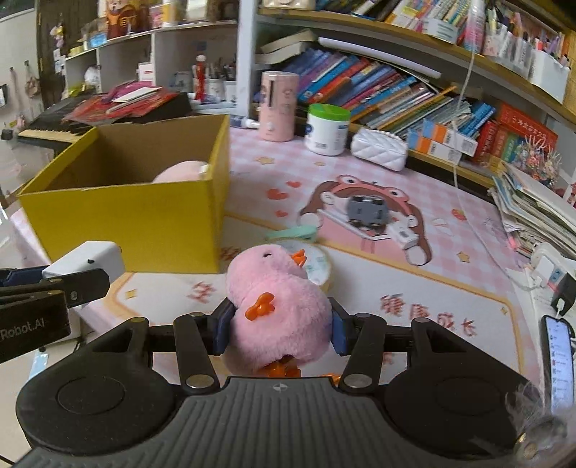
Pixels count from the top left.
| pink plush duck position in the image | (277,306) |
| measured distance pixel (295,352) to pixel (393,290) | 24 cm |
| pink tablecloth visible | yes |
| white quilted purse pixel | (380,149) |
